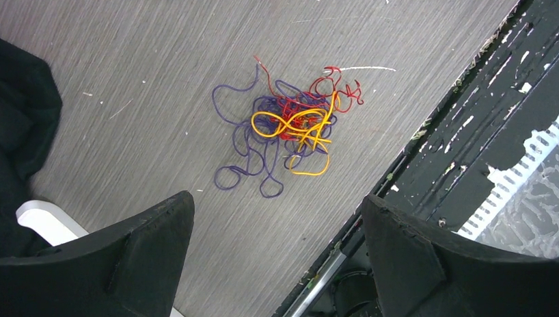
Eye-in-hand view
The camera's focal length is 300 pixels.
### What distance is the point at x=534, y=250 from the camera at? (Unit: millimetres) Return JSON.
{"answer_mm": 357}

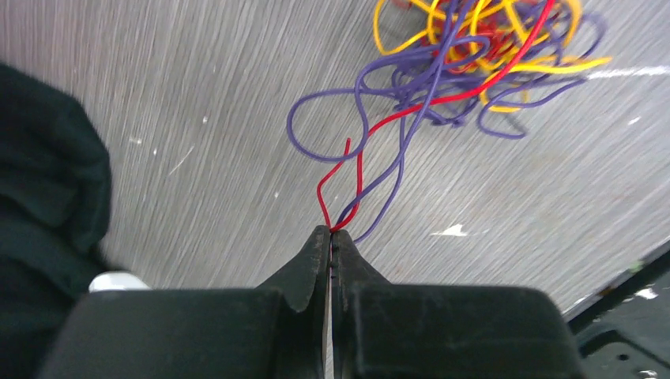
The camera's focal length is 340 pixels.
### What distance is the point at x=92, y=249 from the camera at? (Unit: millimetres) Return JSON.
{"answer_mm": 312}

